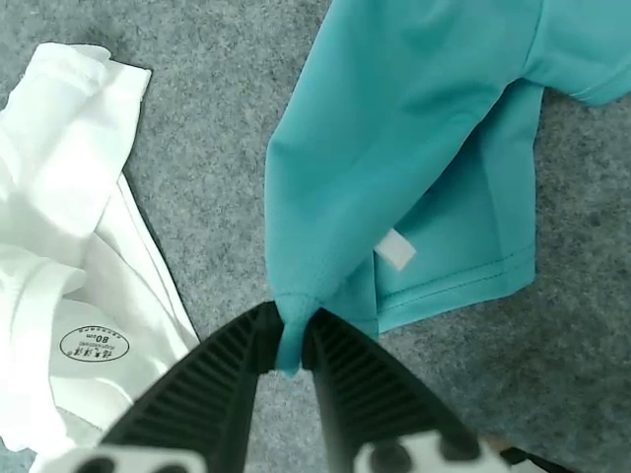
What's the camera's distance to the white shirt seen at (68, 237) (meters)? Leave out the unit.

0.246

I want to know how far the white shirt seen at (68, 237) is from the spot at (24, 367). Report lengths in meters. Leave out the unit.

0.077

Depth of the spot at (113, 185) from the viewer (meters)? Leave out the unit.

0.245

